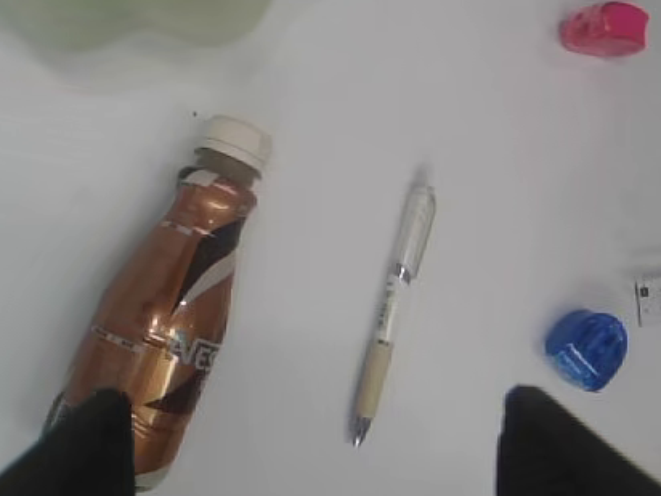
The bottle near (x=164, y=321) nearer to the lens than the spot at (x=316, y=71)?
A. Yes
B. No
A

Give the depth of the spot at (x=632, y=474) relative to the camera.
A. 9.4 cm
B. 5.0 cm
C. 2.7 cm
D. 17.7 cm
A

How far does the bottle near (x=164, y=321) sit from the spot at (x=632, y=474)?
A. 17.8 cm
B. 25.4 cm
B

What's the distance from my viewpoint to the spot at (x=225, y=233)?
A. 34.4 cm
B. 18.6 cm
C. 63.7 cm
A

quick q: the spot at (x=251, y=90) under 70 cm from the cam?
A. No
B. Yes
B

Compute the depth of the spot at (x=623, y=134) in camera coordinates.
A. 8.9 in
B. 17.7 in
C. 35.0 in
B

